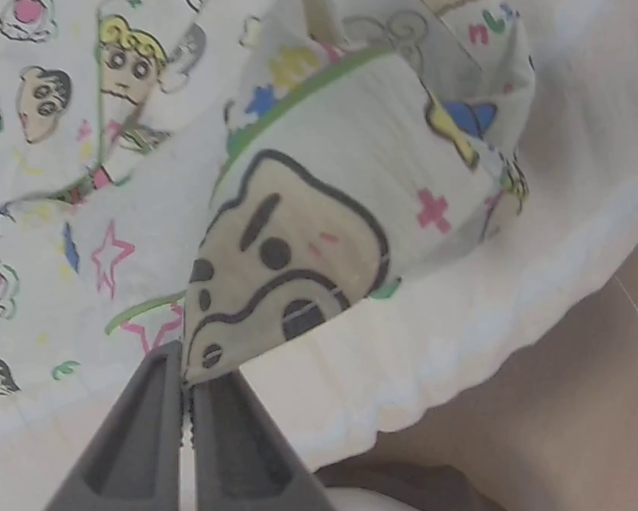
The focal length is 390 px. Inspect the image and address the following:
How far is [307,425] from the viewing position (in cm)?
19.3

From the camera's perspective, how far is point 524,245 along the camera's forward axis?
177 mm

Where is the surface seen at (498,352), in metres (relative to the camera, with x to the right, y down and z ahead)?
(0.085, 0.047, 0.194)

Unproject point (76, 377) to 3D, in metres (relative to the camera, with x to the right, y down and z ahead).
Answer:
(-0.122, 0.073, 0.188)

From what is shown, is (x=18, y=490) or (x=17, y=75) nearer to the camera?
(x=17, y=75)

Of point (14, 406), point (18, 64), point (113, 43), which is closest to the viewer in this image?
point (113, 43)

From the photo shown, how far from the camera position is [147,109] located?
0.170 meters

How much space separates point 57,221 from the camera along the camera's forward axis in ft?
0.579

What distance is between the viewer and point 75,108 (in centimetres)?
17.4

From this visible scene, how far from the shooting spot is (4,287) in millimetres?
185

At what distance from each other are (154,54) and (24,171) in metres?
0.104

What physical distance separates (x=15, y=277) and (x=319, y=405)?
0.175 m

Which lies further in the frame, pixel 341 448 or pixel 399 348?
pixel 341 448

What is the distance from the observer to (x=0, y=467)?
20.8cm

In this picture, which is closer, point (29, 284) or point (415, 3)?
point (415, 3)

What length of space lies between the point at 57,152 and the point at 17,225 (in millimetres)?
50

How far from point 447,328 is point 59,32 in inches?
10.25

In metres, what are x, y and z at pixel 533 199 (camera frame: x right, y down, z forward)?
(0.094, -0.019, 0.173)

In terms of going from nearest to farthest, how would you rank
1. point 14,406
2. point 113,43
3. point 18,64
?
point 113,43
point 18,64
point 14,406

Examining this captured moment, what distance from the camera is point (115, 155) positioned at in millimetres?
171

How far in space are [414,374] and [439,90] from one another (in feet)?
0.403

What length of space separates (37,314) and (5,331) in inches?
1.12

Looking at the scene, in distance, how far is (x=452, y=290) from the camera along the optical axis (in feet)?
0.582
